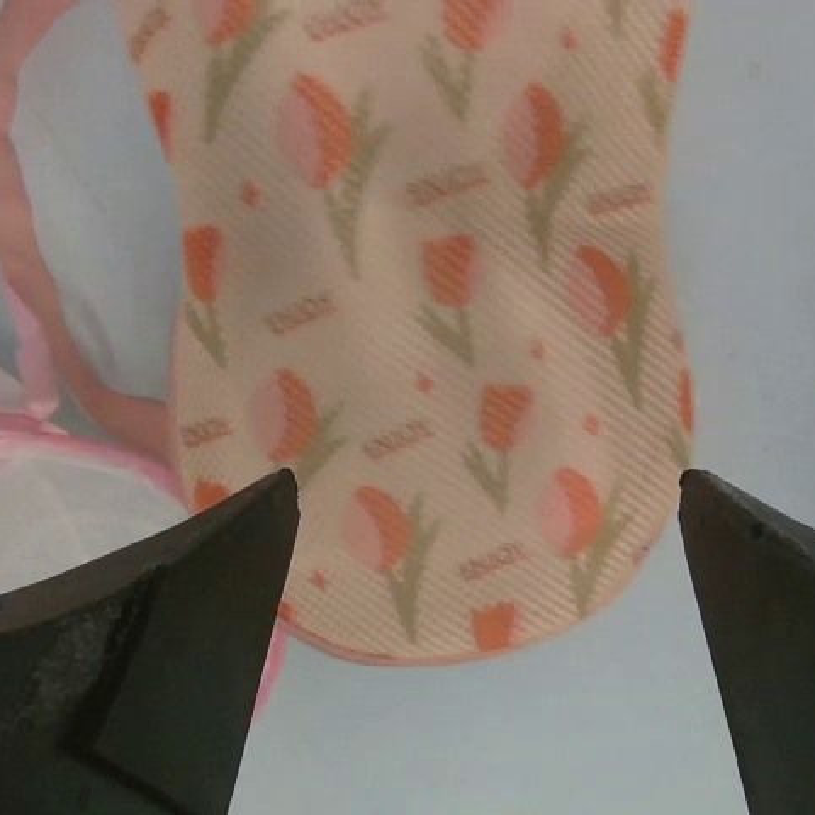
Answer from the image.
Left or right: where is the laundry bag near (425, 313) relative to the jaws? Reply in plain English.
To center on the laundry bag near (425, 313), the arm must translate left.

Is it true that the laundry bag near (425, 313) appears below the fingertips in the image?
No.

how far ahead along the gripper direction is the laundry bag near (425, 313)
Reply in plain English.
The forward offset of the laundry bag near (425, 313) from the gripper's fingertips along the gripper's pointing direction is 6.9cm.

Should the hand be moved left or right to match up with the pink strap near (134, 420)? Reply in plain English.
For alignment with the pink strap near (134, 420), the direction of travel is left.

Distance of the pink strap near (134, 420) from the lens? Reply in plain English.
In this image, the depth of the pink strap near (134, 420) is roughly 25.5cm.

